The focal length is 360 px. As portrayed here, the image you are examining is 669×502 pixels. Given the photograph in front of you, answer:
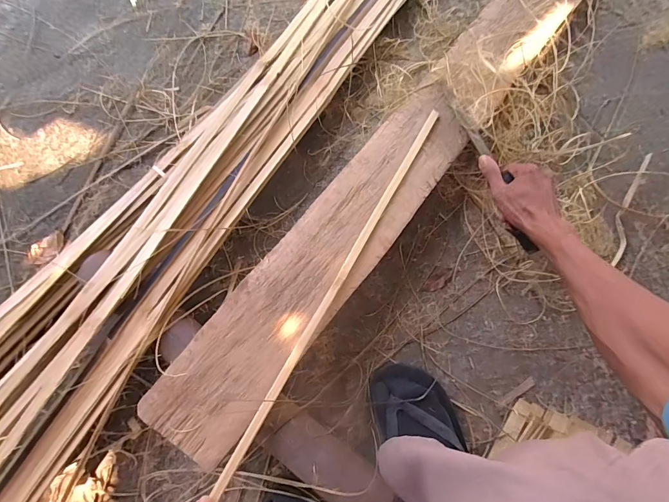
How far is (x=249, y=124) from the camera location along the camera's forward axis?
58.9 centimetres

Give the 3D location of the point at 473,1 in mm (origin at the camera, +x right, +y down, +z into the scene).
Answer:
(275, -495, 714)

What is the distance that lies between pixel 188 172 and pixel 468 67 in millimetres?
478

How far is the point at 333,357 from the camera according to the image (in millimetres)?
572

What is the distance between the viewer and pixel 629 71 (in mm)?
696

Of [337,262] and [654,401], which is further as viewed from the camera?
[337,262]

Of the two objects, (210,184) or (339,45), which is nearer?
(210,184)

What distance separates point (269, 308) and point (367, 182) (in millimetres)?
233

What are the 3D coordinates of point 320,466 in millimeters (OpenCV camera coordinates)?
(-19, 284, 474)

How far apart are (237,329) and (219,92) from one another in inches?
17.98

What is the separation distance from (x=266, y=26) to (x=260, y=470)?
0.78 m

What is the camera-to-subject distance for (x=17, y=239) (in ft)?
1.96

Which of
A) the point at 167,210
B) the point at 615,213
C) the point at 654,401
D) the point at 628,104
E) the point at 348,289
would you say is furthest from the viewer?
the point at 628,104

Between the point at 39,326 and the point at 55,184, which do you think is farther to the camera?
the point at 55,184

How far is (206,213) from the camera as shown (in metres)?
0.55

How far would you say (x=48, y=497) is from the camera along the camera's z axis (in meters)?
0.51

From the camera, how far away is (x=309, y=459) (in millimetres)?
477

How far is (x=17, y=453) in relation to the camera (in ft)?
1.49

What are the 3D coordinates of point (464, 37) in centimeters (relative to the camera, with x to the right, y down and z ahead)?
(21.4, -35.4, 59.5)

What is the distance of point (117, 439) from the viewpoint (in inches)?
21.05

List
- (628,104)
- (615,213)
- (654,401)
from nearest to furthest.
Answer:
1. (654,401)
2. (615,213)
3. (628,104)

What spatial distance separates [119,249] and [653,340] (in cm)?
63.6

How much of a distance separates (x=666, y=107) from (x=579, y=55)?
19.0 cm
